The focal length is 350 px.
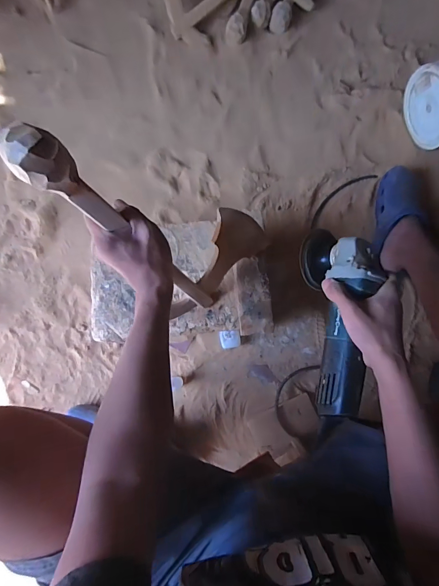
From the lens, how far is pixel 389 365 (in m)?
0.401

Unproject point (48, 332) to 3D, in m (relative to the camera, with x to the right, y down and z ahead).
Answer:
(-0.373, 0.090, 0.796)

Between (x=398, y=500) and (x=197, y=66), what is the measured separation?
0.997 metres

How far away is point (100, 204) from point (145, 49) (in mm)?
719

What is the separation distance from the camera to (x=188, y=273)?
65.3 centimetres

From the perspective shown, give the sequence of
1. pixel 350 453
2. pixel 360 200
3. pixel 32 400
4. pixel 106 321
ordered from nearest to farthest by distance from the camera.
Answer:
pixel 350 453 < pixel 106 321 < pixel 32 400 < pixel 360 200

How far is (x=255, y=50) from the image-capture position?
0.908 meters

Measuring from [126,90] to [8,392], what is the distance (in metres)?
0.753

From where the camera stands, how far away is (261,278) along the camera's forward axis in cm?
64.1

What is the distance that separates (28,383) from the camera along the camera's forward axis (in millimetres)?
772

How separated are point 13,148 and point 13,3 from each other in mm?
906

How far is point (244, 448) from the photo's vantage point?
74.4 cm

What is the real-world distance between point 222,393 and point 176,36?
0.875m

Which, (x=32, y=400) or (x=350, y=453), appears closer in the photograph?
(x=350, y=453)

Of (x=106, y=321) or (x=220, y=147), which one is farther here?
(x=220, y=147)

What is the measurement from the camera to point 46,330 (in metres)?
0.796

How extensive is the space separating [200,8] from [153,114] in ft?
0.875

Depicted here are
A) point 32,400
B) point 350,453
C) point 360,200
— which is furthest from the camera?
point 360,200

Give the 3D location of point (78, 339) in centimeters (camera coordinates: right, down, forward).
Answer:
(-30.9, 10.6, 79.2)

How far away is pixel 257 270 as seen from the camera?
0.641 meters

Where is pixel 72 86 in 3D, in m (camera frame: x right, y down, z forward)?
(-0.348, -0.493, 0.898)

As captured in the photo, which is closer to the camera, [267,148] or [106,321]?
[106,321]

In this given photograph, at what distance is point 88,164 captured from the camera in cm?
84.9
